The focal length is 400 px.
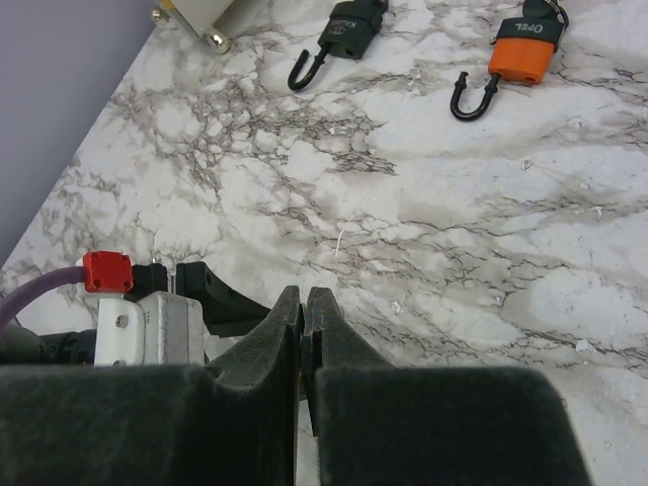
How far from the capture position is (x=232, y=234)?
1.360ft

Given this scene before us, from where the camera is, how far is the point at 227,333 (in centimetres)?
27.2

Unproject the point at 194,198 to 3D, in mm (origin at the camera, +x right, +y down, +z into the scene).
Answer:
(-152, -53, 463)

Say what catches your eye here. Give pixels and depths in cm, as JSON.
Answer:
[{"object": "orange-cased padlock", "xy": [523, 56], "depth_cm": 30.4}, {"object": "black-cased padlock", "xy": [349, 30], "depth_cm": 40.0}]

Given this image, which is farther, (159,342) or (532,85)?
(532,85)

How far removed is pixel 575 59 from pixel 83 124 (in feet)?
2.34

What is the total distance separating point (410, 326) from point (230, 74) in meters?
0.40

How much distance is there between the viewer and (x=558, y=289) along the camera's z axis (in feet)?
0.85

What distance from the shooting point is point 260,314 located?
28.6 cm

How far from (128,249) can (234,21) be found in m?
0.34

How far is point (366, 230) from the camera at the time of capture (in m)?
0.34

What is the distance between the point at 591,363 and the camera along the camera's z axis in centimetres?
23.8

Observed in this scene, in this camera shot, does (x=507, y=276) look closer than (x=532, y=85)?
Yes

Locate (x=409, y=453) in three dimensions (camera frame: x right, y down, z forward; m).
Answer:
(0.006, 0.016, 0.030)

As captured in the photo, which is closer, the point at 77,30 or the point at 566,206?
the point at 566,206

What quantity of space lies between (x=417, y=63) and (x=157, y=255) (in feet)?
1.14

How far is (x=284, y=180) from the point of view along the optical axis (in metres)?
0.41

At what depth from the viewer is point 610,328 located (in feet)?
0.79
